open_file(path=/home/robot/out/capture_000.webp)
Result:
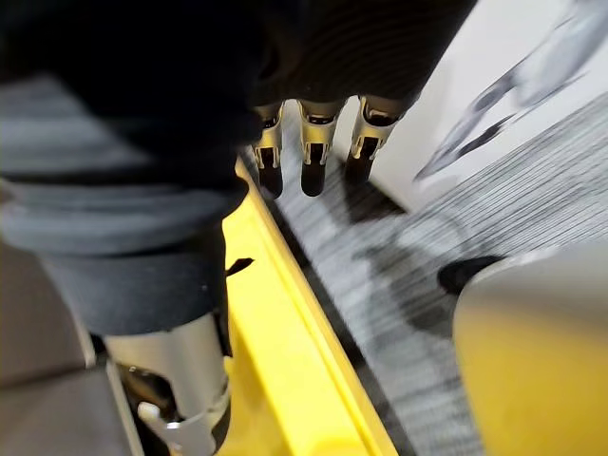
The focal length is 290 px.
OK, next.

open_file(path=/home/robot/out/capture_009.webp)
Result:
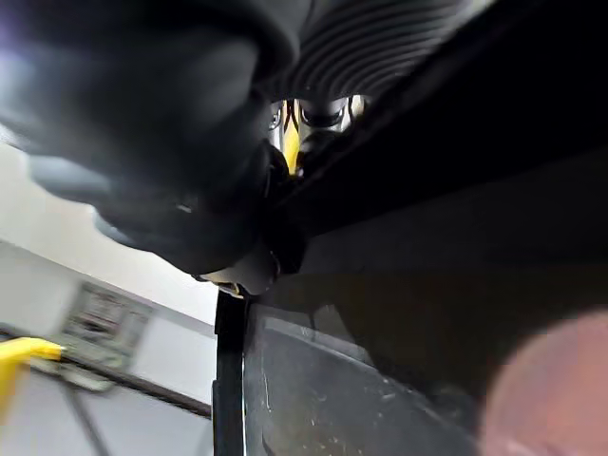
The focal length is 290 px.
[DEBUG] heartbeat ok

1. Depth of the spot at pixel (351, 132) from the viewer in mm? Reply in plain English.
In camera coordinates, the spot at pixel (351, 132) has a depth of 61 mm.
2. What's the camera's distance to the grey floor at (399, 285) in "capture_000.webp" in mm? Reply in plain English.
The scene depth at the grey floor at (399, 285) in "capture_000.webp" is 595 mm.
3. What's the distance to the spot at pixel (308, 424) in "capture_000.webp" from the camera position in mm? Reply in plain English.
Measured from the camera, the spot at pixel (308, 424) in "capture_000.webp" is 459 mm away.
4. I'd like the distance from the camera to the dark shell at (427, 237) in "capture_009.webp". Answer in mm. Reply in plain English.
From the lens, the dark shell at (427, 237) in "capture_009.webp" is about 65 mm away.
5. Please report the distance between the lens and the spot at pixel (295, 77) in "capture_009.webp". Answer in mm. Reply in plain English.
In camera coordinates, the spot at pixel (295, 77) in "capture_009.webp" has a depth of 71 mm.
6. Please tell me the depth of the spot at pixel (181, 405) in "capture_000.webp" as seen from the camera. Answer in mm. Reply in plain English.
The scene depth at the spot at pixel (181, 405) in "capture_000.webp" is 77 mm.
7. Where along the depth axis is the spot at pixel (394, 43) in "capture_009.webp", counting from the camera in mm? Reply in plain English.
The scene depth at the spot at pixel (394, 43) in "capture_009.webp" is 68 mm.
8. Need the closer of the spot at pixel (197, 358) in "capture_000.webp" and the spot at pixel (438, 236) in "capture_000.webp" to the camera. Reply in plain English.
For the spot at pixel (197, 358) in "capture_000.webp" versus the spot at pixel (438, 236) in "capture_000.webp", closer to the camera is the spot at pixel (197, 358) in "capture_000.webp".
